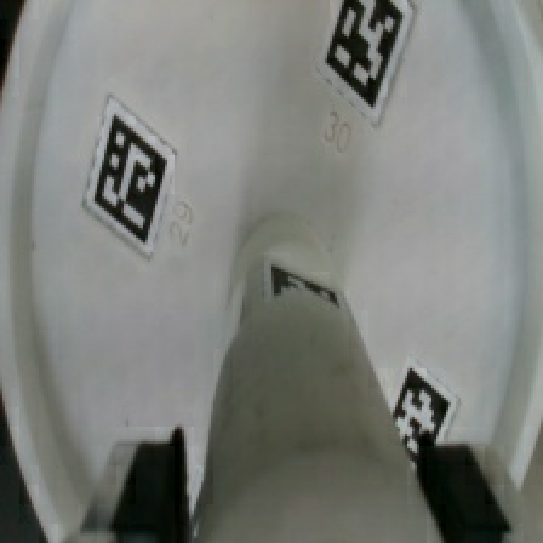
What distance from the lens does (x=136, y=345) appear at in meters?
0.150

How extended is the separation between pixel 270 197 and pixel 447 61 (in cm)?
6.9

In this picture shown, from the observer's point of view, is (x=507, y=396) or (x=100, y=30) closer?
(x=100, y=30)

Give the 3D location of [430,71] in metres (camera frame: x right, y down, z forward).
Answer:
(0.056, -0.040, 0.138)

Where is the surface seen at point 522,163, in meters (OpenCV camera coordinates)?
(0.091, -0.021, 0.141)

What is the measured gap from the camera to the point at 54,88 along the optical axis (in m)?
0.133

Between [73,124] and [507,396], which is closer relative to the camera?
[73,124]

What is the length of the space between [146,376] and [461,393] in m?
0.128

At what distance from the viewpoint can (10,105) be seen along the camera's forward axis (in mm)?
122

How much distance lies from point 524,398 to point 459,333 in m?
0.028

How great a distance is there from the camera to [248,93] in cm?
13.7

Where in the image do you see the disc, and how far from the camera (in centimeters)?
(98,316), 14.7 centimeters

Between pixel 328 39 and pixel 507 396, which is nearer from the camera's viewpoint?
pixel 328 39

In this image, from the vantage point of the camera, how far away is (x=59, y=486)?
0.482 feet

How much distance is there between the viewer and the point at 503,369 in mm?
157

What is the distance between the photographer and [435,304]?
0.500 ft

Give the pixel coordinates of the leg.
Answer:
(304, 401)

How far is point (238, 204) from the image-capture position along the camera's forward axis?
14.3 cm

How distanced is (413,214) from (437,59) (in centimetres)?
3.2
